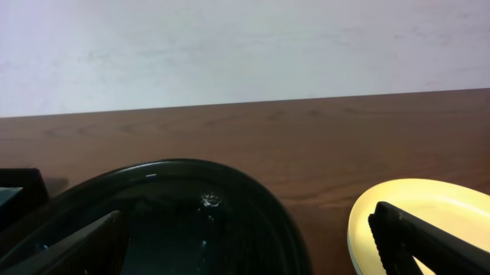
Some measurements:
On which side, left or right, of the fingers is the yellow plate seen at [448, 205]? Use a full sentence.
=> Relative to the gripper, the yellow plate is on the right.
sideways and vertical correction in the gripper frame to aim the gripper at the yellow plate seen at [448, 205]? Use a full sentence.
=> In the end effector's frame, pointing the fingers straight at the yellow plate seen at [448, 205] calls for a shift of 233 mm to the right and 116 mm down.
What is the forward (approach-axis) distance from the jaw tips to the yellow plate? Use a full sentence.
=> The gripper's remaining advance to be level with the yellow plate is 152 mm.
